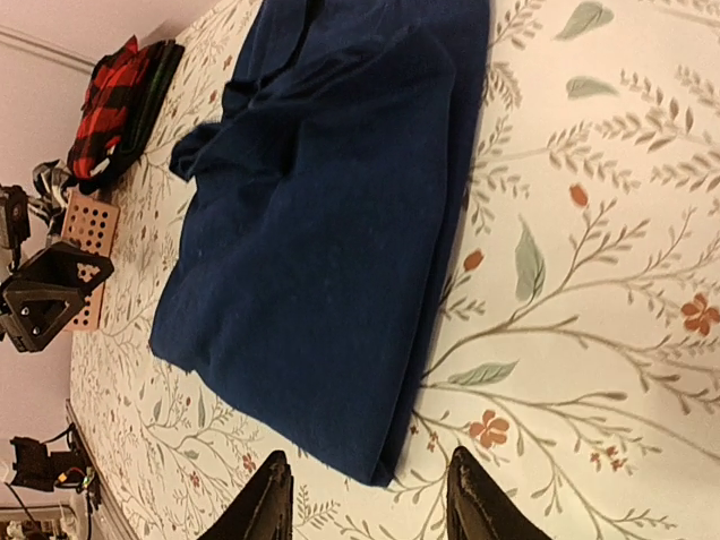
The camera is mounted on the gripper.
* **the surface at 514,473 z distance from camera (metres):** 0.127
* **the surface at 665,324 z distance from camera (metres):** 0.102
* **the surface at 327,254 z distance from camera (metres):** 0.178
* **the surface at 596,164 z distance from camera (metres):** 0.125
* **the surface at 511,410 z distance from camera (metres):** 0.133
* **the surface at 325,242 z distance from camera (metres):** 0.179
